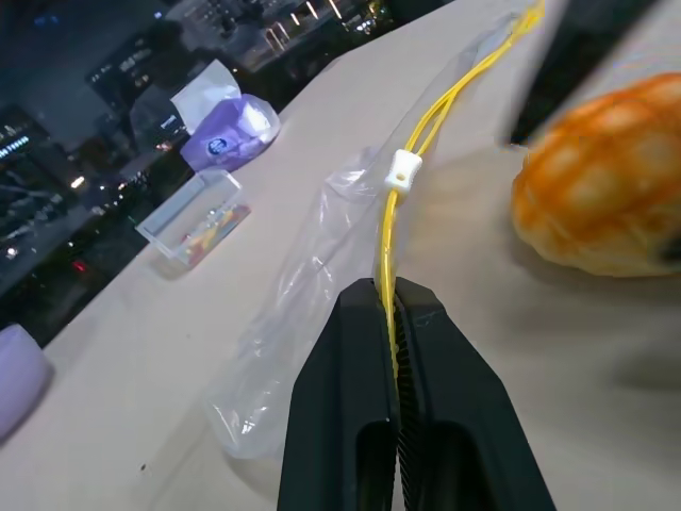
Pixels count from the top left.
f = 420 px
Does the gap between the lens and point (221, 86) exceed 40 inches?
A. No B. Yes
A.

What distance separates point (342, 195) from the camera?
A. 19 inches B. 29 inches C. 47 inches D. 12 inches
D.

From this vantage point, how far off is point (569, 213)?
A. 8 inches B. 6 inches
B.

